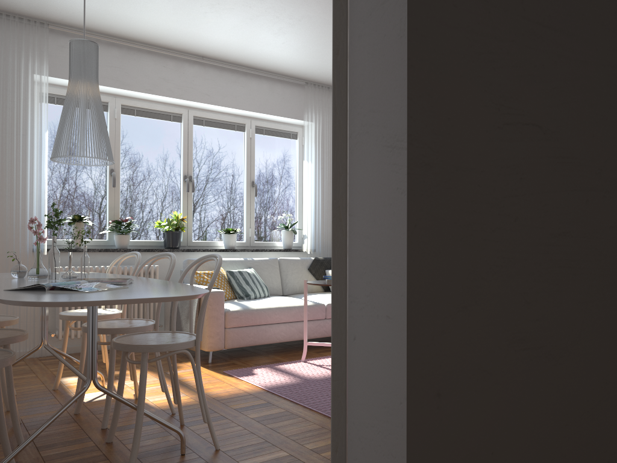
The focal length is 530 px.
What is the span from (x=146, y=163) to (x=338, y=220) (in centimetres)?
513

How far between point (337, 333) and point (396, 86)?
31cm

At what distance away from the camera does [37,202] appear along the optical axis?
4.56 meters

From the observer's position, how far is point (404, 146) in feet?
1.94

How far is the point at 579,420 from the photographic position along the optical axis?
80 cm

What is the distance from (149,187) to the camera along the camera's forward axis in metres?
5.47

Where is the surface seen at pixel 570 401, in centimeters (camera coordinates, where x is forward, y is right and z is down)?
(78, 38, 24)

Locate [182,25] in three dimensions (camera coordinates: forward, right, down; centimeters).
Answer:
(472, -111, -190)

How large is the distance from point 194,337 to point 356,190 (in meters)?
2.10

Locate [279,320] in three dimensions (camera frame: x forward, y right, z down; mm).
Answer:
(4718, -258, 702)

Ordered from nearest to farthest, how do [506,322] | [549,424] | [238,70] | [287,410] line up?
[506,322], [549,424], [287,410], [238,70]

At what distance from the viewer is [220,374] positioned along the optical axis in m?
4.02

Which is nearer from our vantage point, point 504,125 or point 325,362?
point 504,125

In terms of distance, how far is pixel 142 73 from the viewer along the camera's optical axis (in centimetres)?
518

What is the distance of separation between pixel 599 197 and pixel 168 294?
1.57 meters

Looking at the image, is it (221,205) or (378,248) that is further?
(221,205)

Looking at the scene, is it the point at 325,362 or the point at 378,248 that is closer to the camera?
the point at 378,248

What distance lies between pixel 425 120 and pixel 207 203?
212 inches

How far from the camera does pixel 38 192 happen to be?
4.56 metres

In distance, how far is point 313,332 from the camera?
16.2 feet

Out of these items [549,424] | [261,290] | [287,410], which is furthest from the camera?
[261,290]

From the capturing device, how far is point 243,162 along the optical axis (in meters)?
6.11

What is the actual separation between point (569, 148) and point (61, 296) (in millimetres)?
1750
